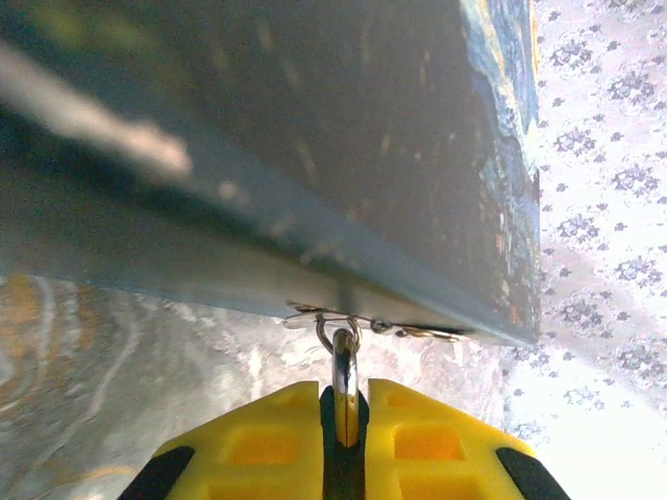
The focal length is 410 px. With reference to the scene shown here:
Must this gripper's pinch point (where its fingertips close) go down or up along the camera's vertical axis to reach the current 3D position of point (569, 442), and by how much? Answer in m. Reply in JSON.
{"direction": "down", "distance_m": 0.232}

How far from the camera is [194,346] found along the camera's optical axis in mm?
107

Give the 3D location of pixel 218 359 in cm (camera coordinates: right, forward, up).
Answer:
(-3.4, 11.4, -3.0)

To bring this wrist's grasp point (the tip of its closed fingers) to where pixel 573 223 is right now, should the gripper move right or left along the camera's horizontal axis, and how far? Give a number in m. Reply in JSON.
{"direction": "right", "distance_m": 0.318}

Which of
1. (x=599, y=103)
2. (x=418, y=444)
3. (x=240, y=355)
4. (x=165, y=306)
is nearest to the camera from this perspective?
(x=418, y=444)

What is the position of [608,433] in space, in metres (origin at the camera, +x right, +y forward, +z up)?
(0.360, 0.540, -0.245)

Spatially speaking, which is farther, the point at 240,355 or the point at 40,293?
the point at 240,355

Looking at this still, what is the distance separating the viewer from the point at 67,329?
80 mm

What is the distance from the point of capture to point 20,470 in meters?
0.07

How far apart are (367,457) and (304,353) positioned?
9.1 cm

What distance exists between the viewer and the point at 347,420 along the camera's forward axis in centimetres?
7.7

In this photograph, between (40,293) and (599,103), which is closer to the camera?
(40,293)

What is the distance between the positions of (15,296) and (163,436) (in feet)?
0.15

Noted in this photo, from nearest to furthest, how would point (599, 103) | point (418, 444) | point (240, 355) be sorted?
1. point (418, 444)
2. point (240, 355)
3. point (599, 103)

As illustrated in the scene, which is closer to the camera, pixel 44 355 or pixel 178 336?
pixel 44 355

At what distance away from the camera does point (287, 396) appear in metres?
0.08

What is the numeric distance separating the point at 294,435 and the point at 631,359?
1.997 ft

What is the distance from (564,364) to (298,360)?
54.2cm

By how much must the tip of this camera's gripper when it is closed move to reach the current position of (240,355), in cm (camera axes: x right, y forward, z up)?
(-3.0, 2.8, 0.4)

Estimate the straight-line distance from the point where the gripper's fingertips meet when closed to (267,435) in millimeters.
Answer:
26

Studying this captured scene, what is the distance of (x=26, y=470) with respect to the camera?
0.240ft

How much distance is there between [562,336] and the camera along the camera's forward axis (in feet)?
1.85

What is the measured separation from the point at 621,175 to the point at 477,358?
1.062 ft

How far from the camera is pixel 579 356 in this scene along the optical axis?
0.55 meters

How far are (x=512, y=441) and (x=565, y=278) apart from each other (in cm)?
57.0

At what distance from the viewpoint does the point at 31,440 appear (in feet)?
0.24

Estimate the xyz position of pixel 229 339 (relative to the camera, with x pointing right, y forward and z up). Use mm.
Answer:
(-31, 118, -25)
